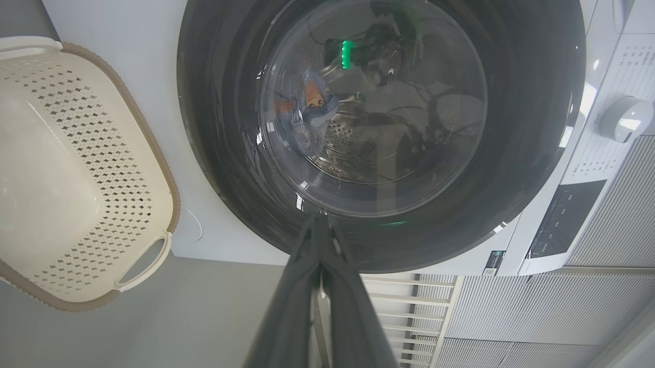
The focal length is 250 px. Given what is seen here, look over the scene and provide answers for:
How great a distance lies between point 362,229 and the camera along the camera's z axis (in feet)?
1.29
